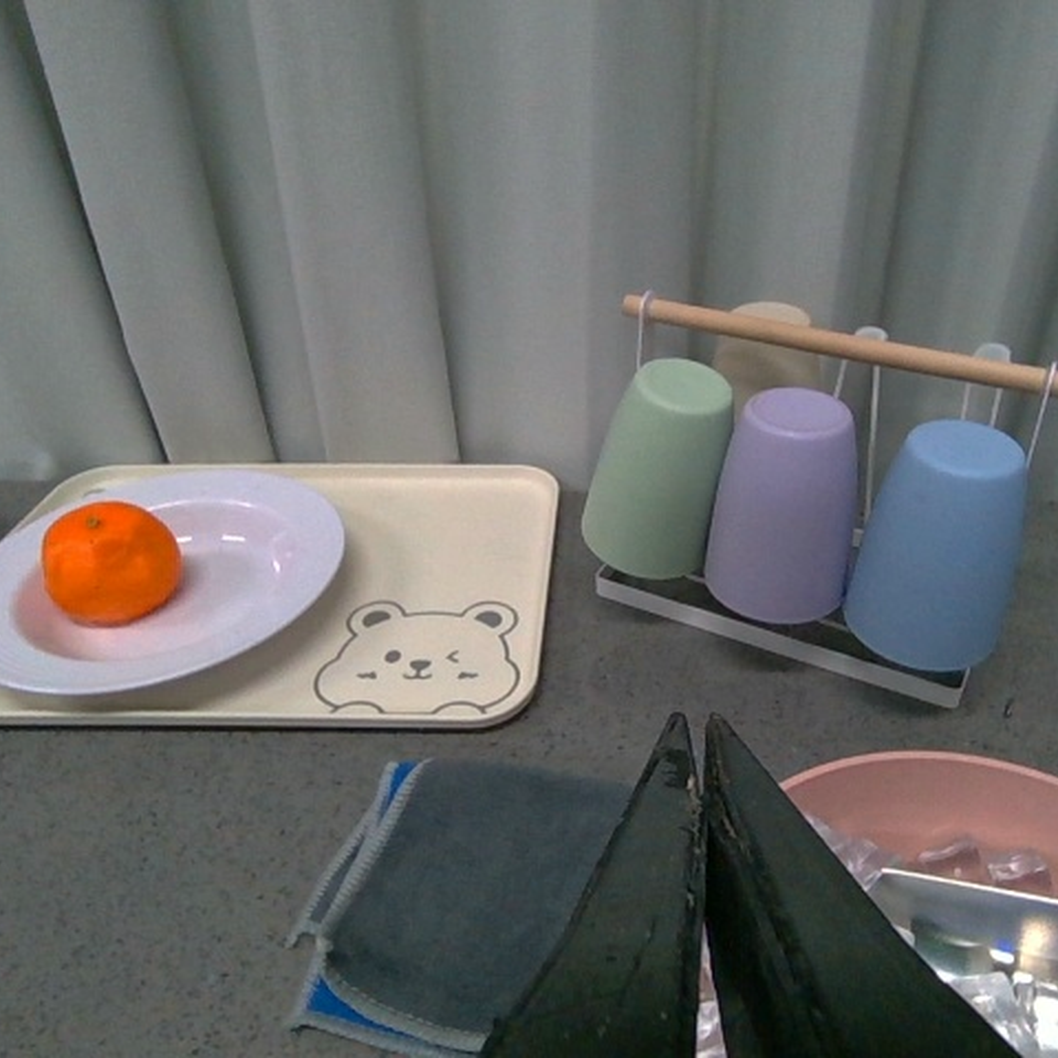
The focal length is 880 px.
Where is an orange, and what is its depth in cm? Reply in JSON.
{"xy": [111, 558], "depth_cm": 51.3}
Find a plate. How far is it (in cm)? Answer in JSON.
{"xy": [247, 574], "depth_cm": 58.3}
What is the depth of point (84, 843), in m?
0.41
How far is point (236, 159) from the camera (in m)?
0.57
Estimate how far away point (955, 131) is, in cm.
55.9
